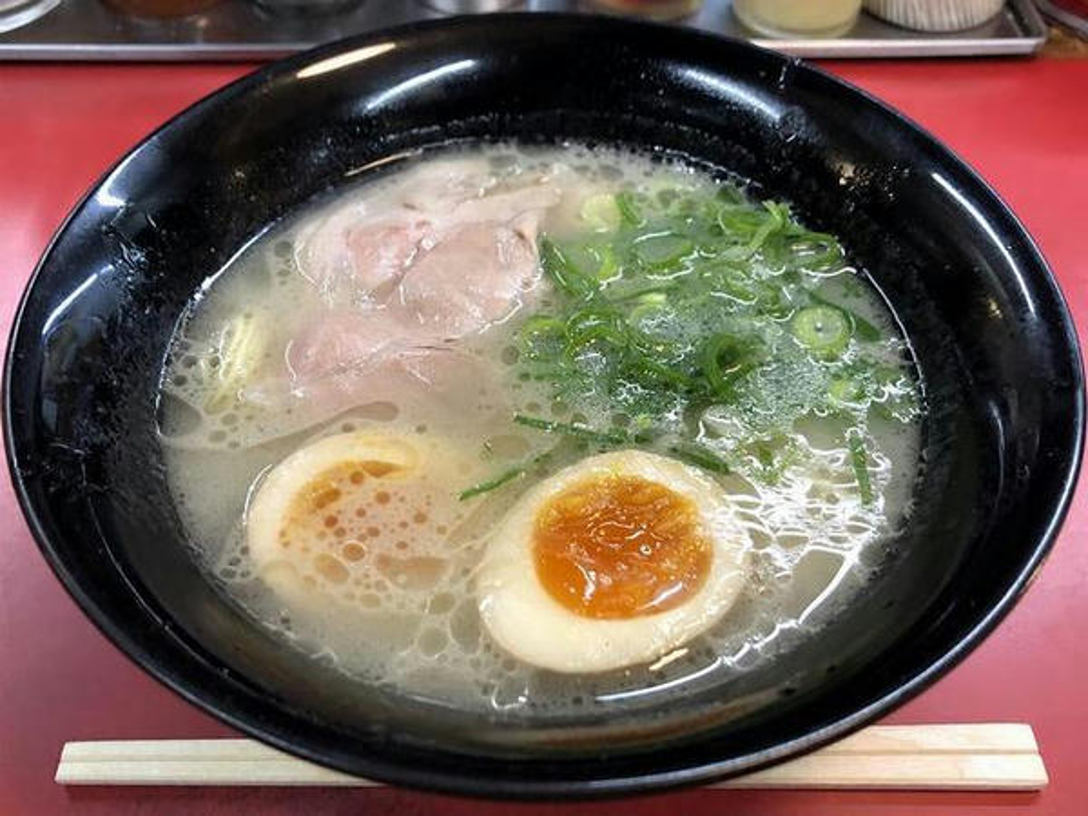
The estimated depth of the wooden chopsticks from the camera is 318 millimeters.
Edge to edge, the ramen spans 163 millimeters.
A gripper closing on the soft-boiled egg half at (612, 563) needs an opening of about 41 millimeters.
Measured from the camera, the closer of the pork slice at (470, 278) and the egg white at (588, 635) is the egg white.
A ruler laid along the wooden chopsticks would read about 192 millimeters.
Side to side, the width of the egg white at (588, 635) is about 41 millimeters.
